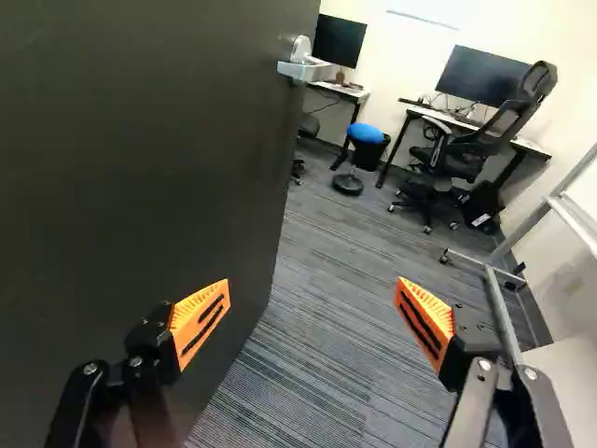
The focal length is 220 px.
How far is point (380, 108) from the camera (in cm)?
247.9
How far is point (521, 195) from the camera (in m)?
1.944
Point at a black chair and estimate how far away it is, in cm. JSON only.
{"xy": [452, 153], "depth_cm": 164.7}
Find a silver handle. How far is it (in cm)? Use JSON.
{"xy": [304, 66], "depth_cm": 36.1}
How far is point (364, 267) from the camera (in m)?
1.458
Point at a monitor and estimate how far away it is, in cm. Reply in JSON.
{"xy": [481, 74], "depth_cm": 179.0}
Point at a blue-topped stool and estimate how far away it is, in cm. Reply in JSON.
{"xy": [366, 133], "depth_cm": 176.9}
